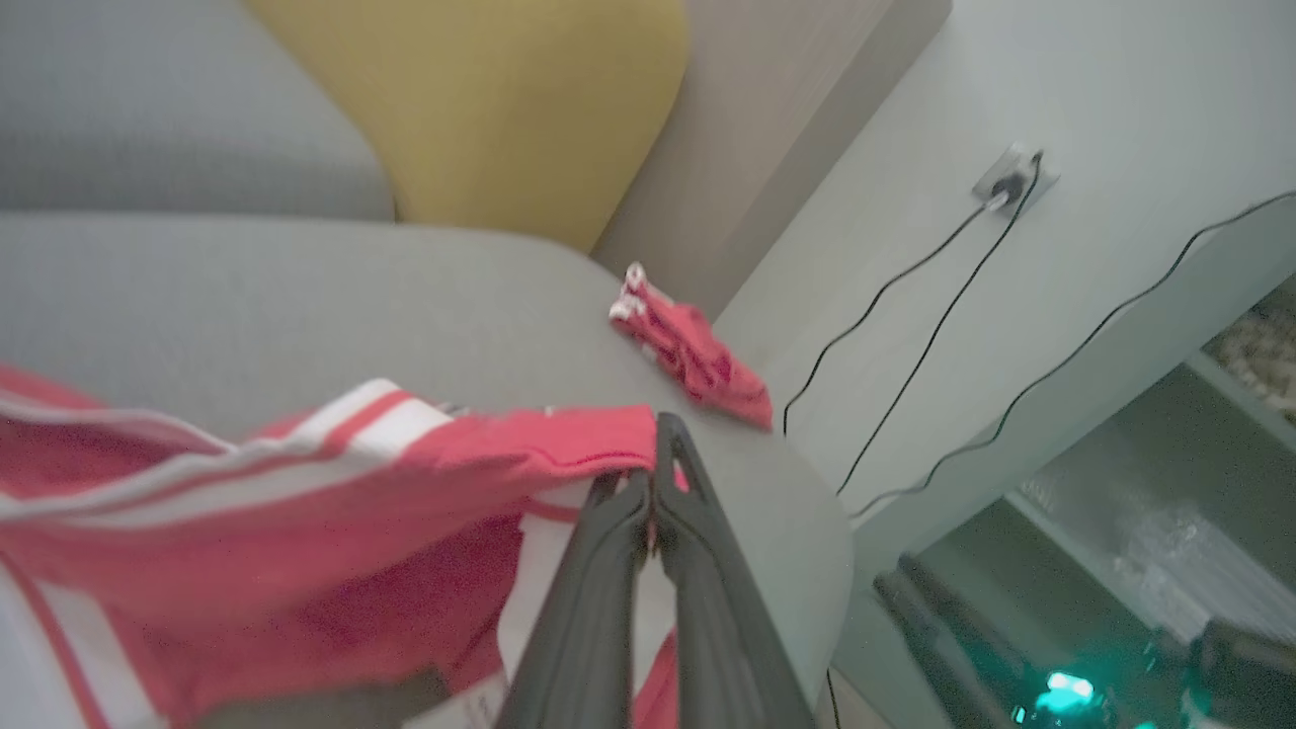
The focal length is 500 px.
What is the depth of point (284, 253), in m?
0.304
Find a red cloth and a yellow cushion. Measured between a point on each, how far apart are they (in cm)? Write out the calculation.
Red cloth: at (668, 327), depth: about 45.7 cm
Yellow cushion: at (506, 94), depth: about 55.6 cm
Gap in the image plane: about 33.2 cm
Depth gap = 55.6 - 45.7 = 9.9 cm
Straight-line distance = sqrt(gap in the image plane^2 + depth gap^2) = sqrt(33.2^2 + 9.9^2) = 34.6 cm
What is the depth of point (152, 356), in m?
0.206
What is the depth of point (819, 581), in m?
0.388
